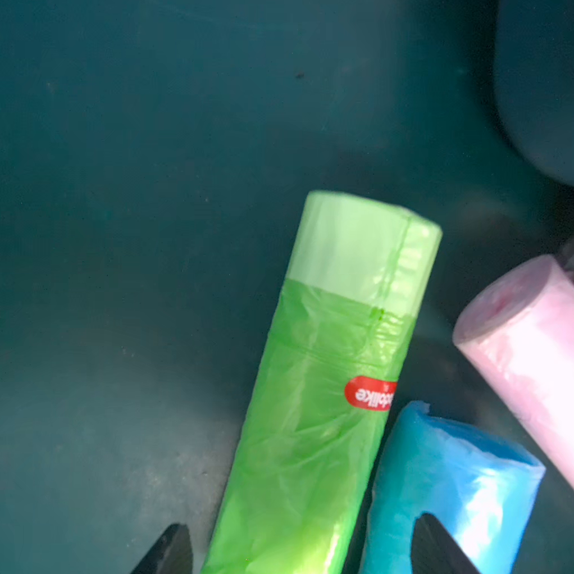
The gripper is, relative to the blue roll in this image, on the left.
To align with the gripper, the red oval label must be shifted in the image frame to the left.
